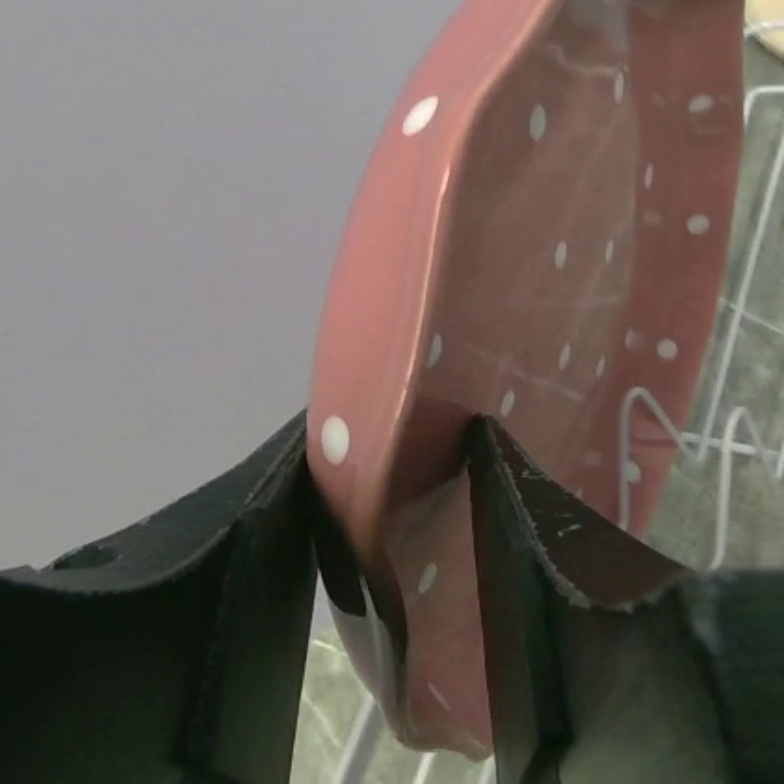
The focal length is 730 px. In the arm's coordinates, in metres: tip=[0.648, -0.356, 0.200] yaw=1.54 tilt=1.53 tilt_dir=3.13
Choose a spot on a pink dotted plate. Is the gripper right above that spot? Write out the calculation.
Pink dotted plate: at (530, 268)
Spot straight below the gripper: (602, 639)
Gap right in the picture ≈ 0.030 m, after correcting for the viewing angle (in raw pixels, the point is left of the landing spot)
Gap up in the picture ≈ 0.034 m
Picture right, in the arm's axes = (cos(yaw), sin(yaw)) = (cos(1.54), sin(1.54)) = (0.031, 1.000)
Picture up, in the arm's axes = (-sin(yaw), cos(yaw)) = (-1.000, 0.031)
Move = gap right · picture right + gap up · picture up = 0.030 · (0.031, 1.000) + 0.034 · (-1.000, 0.031) = (-0.033, 0.031) m
Goal = tip + move = (0.648, -0.356) + (-0.033, 0.031) = (0.615, -0.325) m
Distance to move = √((-0.033)² + 0.031²) = 0.045 m
Lined up (within 0.02 m)? 0.045 ≥ 0.02, so no
